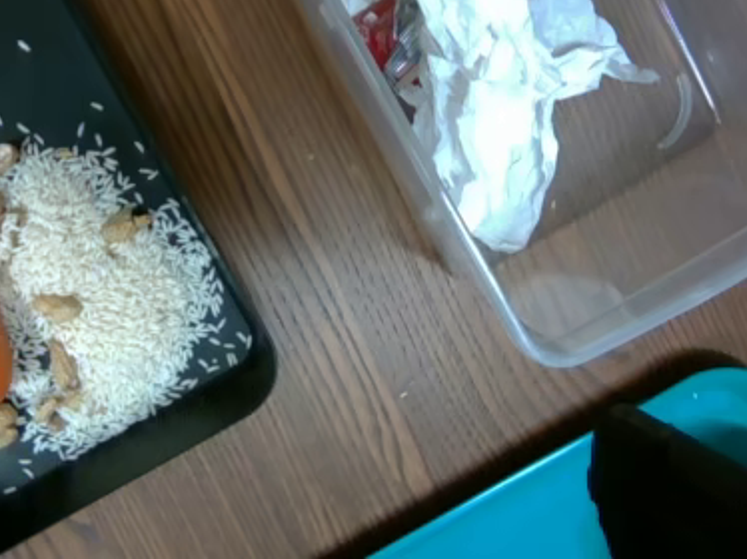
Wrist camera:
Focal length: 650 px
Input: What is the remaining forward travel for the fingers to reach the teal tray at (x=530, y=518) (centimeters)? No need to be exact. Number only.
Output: 16
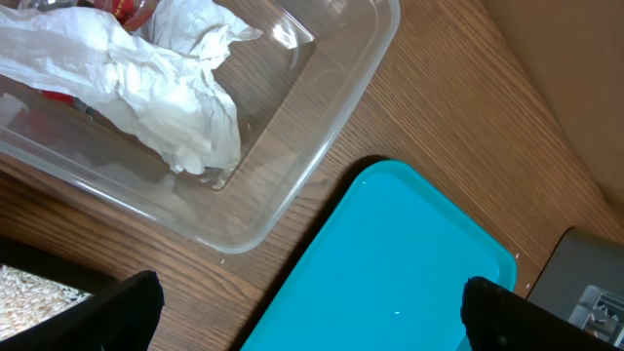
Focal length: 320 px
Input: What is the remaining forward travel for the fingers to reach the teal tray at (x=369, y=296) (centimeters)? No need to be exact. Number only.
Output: 18
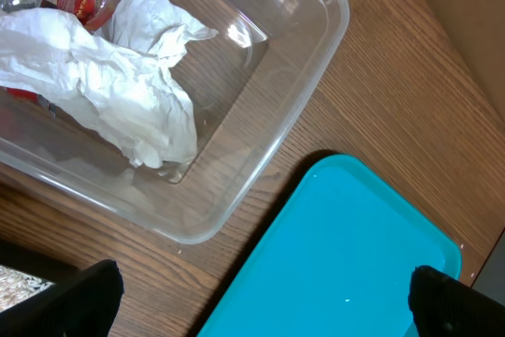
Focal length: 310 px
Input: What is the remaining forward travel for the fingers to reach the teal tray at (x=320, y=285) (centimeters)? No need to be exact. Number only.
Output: 18
